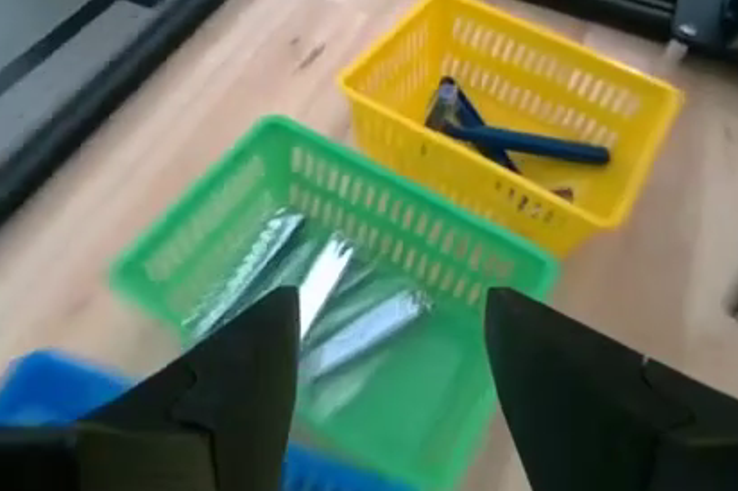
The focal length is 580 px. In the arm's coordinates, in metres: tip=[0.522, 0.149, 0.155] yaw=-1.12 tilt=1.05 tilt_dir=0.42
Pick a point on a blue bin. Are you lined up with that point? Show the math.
Blue bin: at (54, 387)
Spot straight below the gripper: (357, 479)
Gap right in the picture ~ -0.107 m
Gap up in the picture ~ 0.029 m
Picture right, in the arm's axes = (cos(yaw), sin(yaw)) = (cos(-1.12), sin(-1.12)) = (0.436, -0.900)
Picture up, in the arm's axes = (-sin(yaw), cos(yaw)) = (0.900, 0.436)
Move = gap right * picture right + gap up * picture up = -0.107 * (0.436, -0.900) + 0.029 * (0.900, 0.436) = (-0.021, 0.109) m
New position = tip + move = (0.522, 0.149) + (-0.021, 0.109) = (0.501, 0.258) m
Length of the move = sqrt((-0.021)**2 + 0.109**2) = 0.111 m
Lined up (within 0.02 m)? 0.111 >= 0.02, so no
